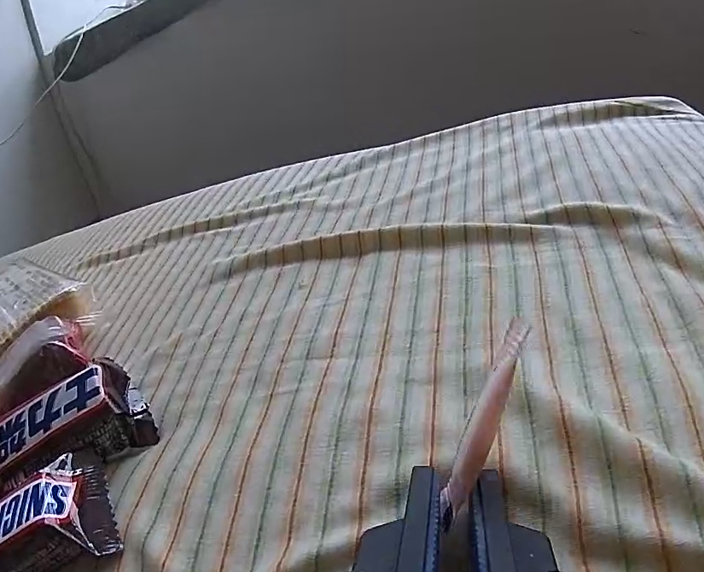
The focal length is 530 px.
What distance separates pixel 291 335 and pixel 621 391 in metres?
0.12

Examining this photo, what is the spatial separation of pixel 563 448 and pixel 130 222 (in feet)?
1.09

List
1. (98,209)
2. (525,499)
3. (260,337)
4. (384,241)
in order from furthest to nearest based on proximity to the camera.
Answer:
(98,209), (384,241), (260,337), (525,499)

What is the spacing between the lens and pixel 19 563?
0.12m

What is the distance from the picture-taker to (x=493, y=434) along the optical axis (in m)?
0.12

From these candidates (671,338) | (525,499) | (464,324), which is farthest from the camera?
(464,324)

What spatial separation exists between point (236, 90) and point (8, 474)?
676 mm

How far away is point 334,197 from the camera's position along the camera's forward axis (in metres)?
0.28

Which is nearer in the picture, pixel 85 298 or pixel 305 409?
pixel 305 409

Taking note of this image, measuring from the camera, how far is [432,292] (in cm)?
19.2

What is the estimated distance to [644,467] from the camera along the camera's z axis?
0.10m

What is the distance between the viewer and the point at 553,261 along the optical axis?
0.19 metres

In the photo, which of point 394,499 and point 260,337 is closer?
point 394,499

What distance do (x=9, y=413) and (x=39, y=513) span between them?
0.05m

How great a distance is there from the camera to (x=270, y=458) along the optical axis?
14.4 cm

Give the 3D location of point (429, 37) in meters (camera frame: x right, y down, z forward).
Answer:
(0.091, -0.336, 0.648)

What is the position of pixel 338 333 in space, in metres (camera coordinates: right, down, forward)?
(-0.005, 0.017, 0.186)

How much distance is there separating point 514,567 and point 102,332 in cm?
22.6

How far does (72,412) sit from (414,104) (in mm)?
642

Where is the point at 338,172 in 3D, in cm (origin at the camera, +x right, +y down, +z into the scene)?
(-0.9, -6.8, 31.1)

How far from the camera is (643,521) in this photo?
94 millimetres

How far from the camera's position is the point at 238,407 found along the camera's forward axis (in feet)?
0.55

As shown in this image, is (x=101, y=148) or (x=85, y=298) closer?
(x=85, y=298)
